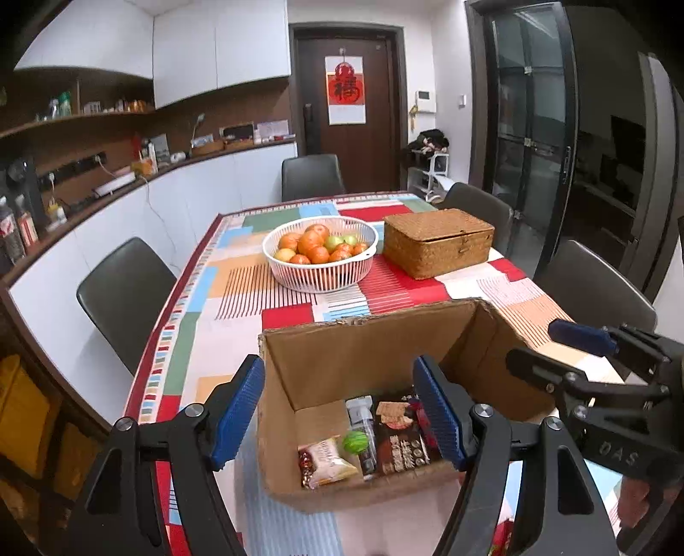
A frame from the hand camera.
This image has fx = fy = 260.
Could you work out the distance between the open cardboard box at <368, 342> and the green lollipop at <356, 442>?
Answer: 4.4 inches
Could you work out the distance between point <186, 257> and the wicker box at <438, 242>?
Answer: 67.1 inches
Could you work out the distance between point <311, 463> and point <320, 250>?
Answer: 15.0 inches
Could you work out the distance between point <398, 271> and point <518, 143>?
Answer: 59.2 inches
Could you work out the distance between point <201, 371> and point <195, 426>?
Answer: 14.3 inches
